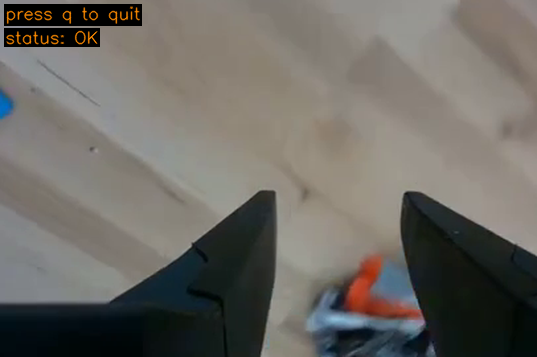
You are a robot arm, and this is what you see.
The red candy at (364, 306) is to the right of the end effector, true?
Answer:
yes
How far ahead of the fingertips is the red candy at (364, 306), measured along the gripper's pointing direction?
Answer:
Roughly 111 mm.
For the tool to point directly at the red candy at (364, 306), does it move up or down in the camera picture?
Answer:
Down from the camera's view.
